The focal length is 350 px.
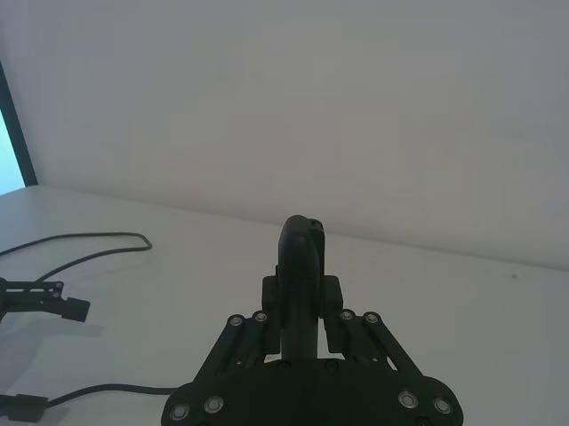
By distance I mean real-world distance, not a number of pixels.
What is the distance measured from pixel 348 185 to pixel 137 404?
376 millimetres

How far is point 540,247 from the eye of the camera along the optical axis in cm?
47.8

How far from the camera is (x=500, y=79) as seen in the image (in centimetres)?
40.8

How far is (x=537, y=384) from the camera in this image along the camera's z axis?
0.300m

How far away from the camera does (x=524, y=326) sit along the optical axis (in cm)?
36.6

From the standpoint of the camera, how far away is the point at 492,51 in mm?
400

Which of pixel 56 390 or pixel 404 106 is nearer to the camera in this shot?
pixel 56 390

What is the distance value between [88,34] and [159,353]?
1.622ft

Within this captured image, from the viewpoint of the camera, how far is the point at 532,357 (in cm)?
32.9

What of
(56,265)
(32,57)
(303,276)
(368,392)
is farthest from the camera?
(32,57)

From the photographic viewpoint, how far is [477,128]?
0.437 meters

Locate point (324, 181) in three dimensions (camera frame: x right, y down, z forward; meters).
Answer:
(0.058, -0.047, 0.526)

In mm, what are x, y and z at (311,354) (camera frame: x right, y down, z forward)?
(12, 66, 161)

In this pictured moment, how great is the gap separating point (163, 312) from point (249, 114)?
30.1 centimetres

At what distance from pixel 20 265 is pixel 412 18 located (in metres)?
0.561

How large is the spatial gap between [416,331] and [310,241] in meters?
0.256

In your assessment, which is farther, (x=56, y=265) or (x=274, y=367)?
(x=56, y=265)

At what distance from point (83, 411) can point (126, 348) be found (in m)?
0.062

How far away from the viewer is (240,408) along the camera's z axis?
0.097 m

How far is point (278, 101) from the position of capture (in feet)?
1.619

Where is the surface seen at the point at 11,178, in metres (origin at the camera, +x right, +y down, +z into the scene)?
(-0.548, -0.068, 0.688)

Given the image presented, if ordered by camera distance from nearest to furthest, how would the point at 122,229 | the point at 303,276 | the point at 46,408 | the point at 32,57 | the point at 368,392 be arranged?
the point at 368,392 < the point at 303,276 < the point at 46,408 < the point at 122,229 < the point at 32,57

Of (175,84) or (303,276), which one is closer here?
(303,276)
